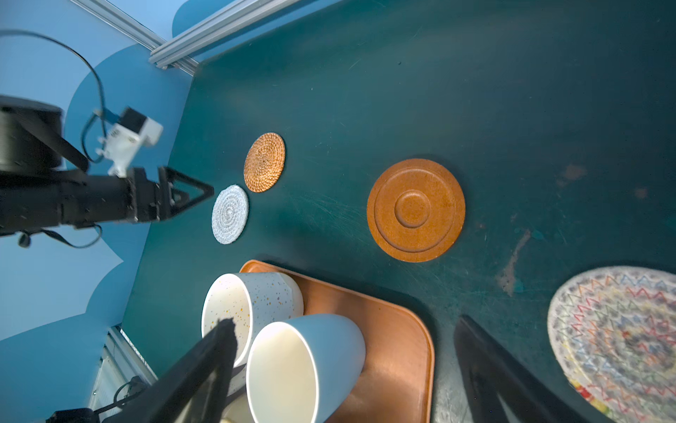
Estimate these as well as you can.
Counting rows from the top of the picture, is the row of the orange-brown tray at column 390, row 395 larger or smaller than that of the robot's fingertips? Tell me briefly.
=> The row number is larger for the orange-brown tray at column 390, row 395.
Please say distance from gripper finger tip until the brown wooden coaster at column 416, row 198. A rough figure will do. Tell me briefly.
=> Distance is 20 cm.
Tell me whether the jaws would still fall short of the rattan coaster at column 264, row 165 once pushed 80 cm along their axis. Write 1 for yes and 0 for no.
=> 0
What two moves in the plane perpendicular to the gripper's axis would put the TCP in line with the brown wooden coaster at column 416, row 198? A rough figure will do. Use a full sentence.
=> It's 9 cm to the right and 4 cm down in the gripper's frame.
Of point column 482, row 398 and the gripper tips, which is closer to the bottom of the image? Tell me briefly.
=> Point column 482, row 398 is nearer the bottom of the image than the gripper tips.
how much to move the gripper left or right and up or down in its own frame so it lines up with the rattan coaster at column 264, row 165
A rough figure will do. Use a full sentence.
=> It's 13 cm to the left and 6 cm down in the gripper's frame.
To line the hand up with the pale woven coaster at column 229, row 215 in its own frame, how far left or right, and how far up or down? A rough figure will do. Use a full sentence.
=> The gripper should go 21 cm to the left and 15 cm down.
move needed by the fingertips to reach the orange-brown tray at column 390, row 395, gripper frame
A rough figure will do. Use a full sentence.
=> Move the gripper 5 cm to the right, 19 cm down and 7 cm forward.
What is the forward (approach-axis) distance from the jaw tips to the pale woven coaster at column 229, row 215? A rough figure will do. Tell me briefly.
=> Something like 33 cm.
